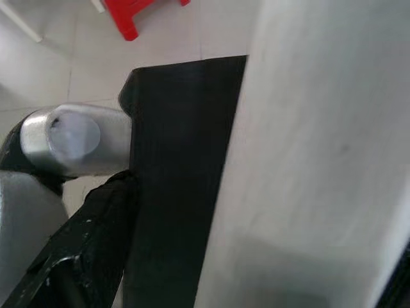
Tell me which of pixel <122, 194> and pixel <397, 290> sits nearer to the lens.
pixel <397, 290>
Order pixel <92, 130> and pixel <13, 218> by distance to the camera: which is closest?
pixel <13, 218>
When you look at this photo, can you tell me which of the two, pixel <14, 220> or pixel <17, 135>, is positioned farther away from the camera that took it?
pixel <17, 135>
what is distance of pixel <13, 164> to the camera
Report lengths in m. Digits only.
0.26
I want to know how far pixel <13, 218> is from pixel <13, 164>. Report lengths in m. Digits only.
0.07
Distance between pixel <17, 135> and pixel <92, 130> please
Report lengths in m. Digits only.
0.08
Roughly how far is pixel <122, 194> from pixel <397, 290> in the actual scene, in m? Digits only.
0.08
